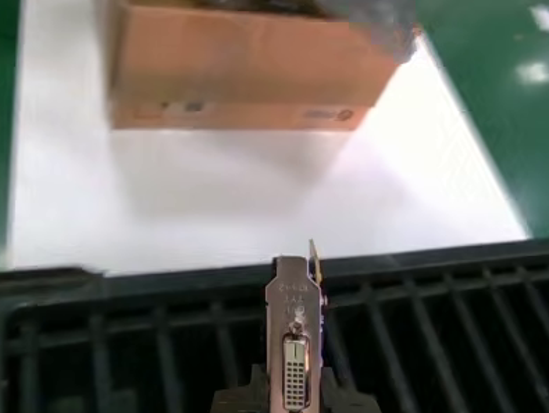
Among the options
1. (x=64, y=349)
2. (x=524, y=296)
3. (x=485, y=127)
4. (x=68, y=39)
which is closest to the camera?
(x=64, y=349)

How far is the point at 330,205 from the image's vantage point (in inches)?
24.86

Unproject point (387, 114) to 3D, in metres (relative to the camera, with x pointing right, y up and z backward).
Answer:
(0.155, 0.127, -0.750)

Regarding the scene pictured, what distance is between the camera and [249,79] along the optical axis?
576mm

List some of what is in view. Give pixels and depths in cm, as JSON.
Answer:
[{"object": "container", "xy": [510, 331], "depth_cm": 44.5}]

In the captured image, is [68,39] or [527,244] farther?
[68,39]

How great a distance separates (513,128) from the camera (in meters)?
2.064

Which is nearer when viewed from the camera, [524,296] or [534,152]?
[524,296]

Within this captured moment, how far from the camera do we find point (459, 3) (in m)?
2.471

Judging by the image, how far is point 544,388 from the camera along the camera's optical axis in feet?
1.387

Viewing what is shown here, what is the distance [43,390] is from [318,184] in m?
0.392

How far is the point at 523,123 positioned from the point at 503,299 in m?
1.854

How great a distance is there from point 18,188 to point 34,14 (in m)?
0.254

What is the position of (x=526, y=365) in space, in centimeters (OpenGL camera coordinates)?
(19.5, -12.3, -43.1)

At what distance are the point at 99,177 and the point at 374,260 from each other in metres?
0.299

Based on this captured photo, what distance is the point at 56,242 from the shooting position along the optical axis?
501mm

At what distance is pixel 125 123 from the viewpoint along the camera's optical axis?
0.589 metres

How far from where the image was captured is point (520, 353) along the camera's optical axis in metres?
0.435
